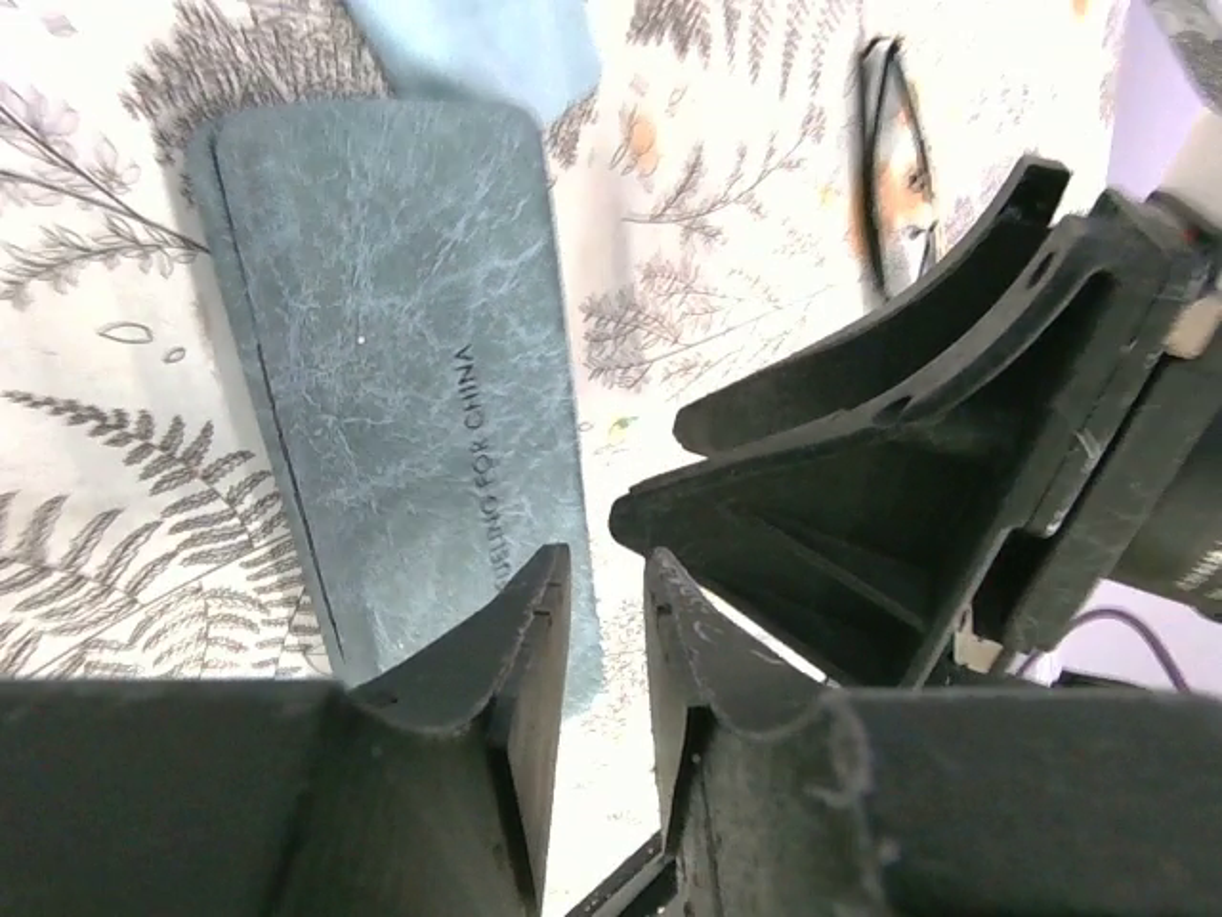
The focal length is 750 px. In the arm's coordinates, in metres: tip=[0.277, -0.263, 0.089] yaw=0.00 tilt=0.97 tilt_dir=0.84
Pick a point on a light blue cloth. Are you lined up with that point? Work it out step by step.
Light blue cloth: at (520, 52)
Spot straight below the gripper: (495, 524)
Gap right in the image ≈ 0.032 m
Gap up in the image ≈ 0.116 m
Image right, in the arm's axes = (cos(yaw), sin(yaw)) = (cos(0.00), sin(0.00)) = (1.000, 0.000)
Image up, in the arm's axes = (-sin(yaw), cos(yaw)) = (0.000, 1.000)
Move = gap right · image right + gap up · image up = 0.032 · (1.000, 0.000) + 0.116 · (0.000, 1.000) = (0.032, 0.116) m
Goal = tip + move = (0.277, -0.263) + (0.032, 0.116) = (0.309, -0.147) m
Distance to move = √(0.032² + 0.116²) = 0.120 m
Lined up (within 0.02 m)? 0.120 ≥ 0.02, so no
